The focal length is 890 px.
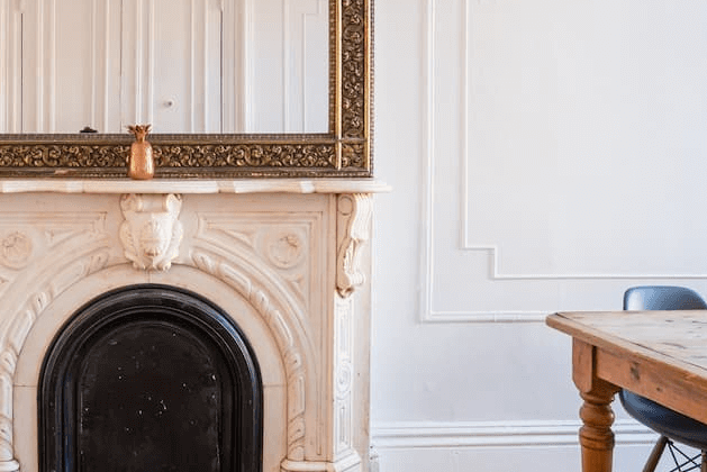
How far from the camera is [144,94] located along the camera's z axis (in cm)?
326

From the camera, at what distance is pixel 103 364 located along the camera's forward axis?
336 centimetres

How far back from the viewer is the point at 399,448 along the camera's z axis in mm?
3983

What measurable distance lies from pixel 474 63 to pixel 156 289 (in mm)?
1658

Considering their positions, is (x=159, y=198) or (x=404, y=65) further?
(x=404, y=65)

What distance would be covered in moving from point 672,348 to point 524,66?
1.51 metres

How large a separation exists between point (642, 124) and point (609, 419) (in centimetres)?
144

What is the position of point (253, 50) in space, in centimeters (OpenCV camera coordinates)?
(-38, -71, 335)

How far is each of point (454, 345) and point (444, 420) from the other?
323 millimetres

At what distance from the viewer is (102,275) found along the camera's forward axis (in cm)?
333

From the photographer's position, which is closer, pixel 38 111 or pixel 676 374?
pixel 676 374

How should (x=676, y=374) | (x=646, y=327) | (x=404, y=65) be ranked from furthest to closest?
(x=404, y=65) > (x=646, y=327) > (x=676, y=374)

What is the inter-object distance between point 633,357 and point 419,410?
4.26 feet

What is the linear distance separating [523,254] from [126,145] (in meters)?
1.78

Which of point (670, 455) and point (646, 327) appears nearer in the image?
point (646, 327)

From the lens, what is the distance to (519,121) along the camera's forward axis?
398 cm

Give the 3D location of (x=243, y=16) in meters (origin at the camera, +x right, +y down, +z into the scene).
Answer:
(-0.42, -0.84, 3.33)

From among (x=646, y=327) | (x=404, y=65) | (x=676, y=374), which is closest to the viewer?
(x=676, y=374)

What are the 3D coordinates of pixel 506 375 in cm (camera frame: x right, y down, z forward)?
(62, 58, 407)

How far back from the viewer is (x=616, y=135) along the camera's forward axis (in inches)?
161

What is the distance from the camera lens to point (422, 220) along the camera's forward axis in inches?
154

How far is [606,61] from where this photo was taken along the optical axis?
13.2 feet

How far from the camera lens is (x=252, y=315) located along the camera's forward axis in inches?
137
